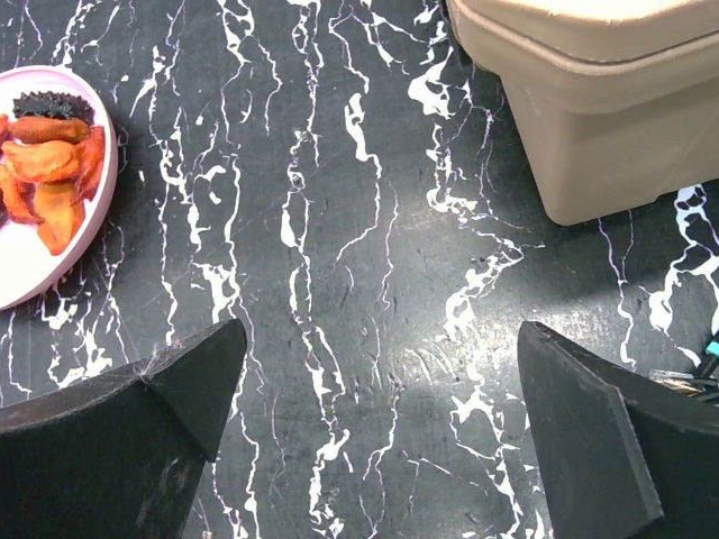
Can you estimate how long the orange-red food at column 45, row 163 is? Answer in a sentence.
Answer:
The longest side of the orange-red food at column 45, row 163 is approximately 53 mm.
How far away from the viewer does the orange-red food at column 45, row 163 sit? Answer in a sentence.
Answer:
The distance from the camera to the orange-red food at column 45, row 163 comes out to 345 mm.
